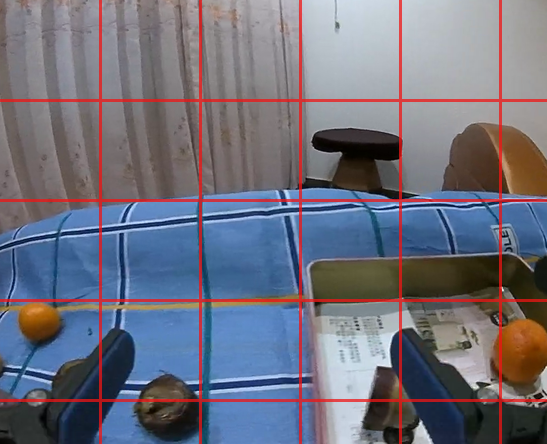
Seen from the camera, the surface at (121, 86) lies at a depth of 956 millimeters.
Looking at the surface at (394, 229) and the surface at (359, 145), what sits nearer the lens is the surface at (394, 229).
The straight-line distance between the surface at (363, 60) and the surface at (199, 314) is 2395 millimeters.
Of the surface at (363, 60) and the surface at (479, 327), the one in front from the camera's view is the surface at (479, 327).
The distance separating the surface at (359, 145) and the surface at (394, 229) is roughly 1662 millimeters.
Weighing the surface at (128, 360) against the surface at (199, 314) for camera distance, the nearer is the surface at (128, 360).
